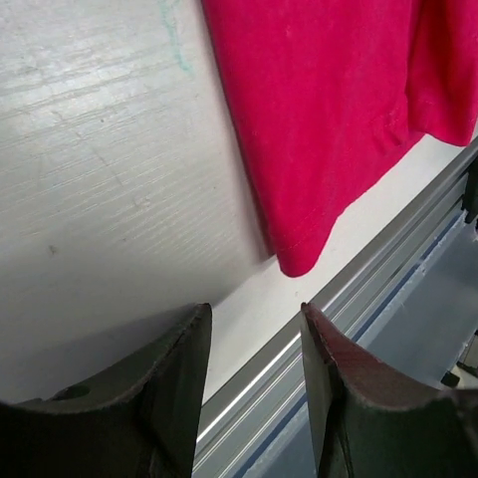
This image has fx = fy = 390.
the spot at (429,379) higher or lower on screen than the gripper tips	lower
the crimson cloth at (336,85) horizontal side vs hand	right
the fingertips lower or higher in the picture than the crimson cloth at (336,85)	lower
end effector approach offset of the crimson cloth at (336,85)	61 millimetres
